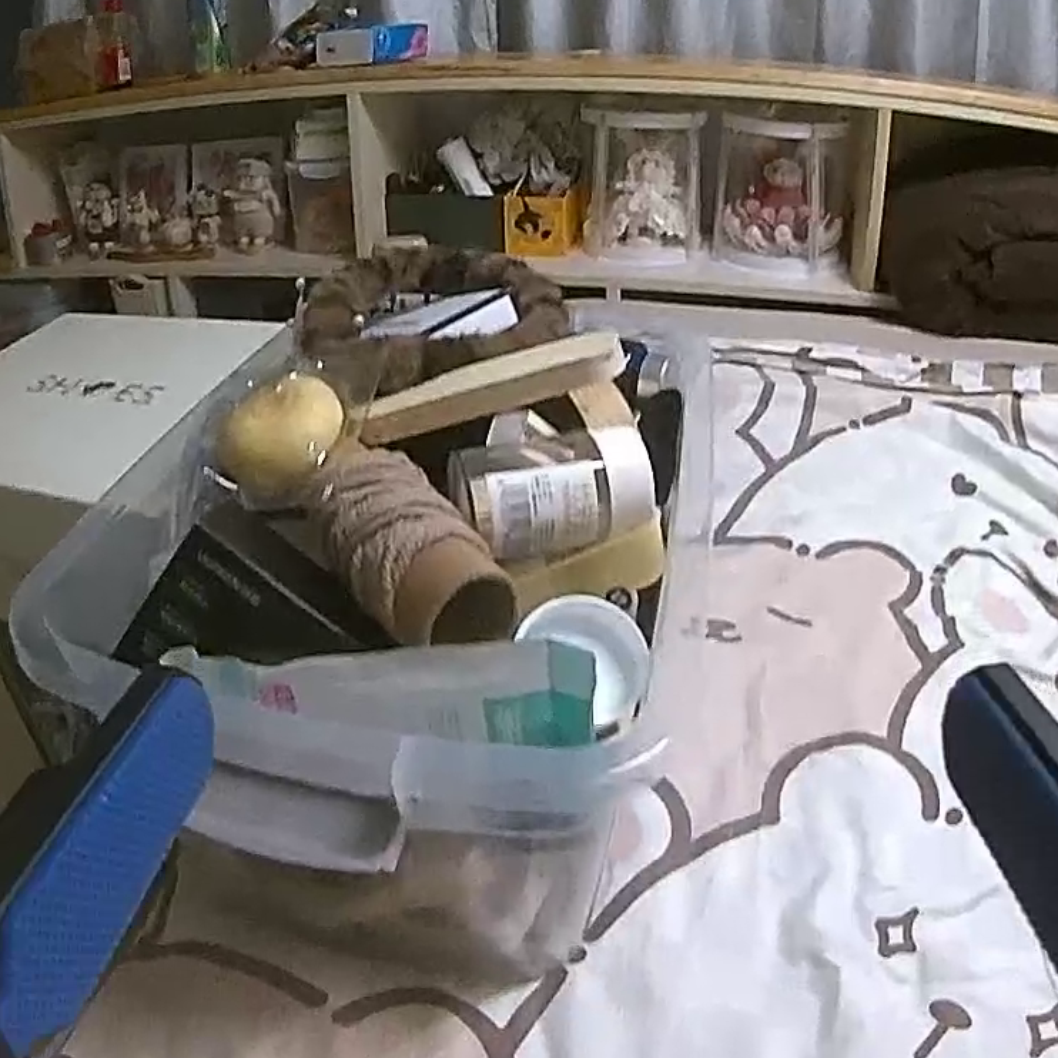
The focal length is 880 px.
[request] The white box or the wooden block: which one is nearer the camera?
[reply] Should be the wooden block.
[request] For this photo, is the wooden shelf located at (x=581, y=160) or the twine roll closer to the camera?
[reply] The nearer one is the twine roll.
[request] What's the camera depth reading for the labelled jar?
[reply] 35.2cm, roughly.
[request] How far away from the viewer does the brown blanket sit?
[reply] 94.1cm from the camera.
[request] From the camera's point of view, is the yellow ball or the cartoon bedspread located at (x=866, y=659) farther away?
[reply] The cartoon bedspread, by depth.
